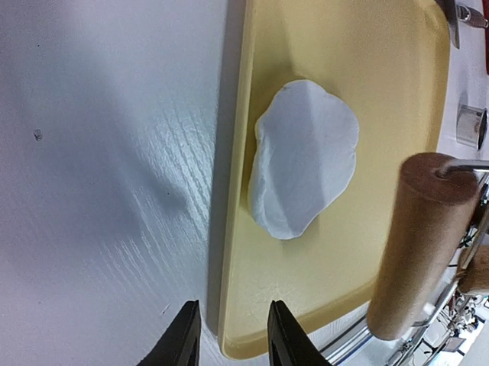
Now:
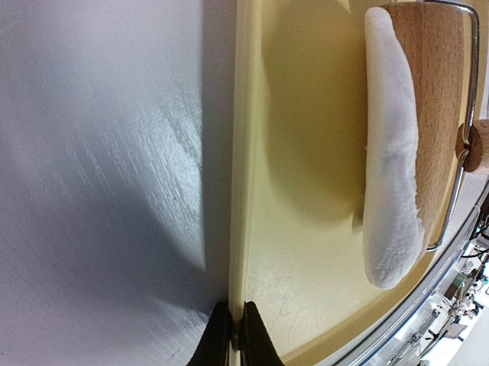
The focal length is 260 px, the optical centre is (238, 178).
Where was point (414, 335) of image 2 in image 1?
[405, 343]
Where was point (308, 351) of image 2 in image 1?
hidden
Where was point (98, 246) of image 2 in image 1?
[119, 214]
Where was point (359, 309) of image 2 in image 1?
[324, 297]
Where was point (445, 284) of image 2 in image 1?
[434, 293]
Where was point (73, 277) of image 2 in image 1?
[100, 235]
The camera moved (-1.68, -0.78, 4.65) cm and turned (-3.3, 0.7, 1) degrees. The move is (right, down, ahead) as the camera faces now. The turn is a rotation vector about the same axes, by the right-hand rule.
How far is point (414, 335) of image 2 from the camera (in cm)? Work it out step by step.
Same point in image 1: (405, 343)
Lens distortion: too large to triangulate
Depth ≈ 58.6 cm
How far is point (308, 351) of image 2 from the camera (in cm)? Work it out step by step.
Same point in image 1: hidden, so can't triangulate
Depth ≈ 15.3 cm
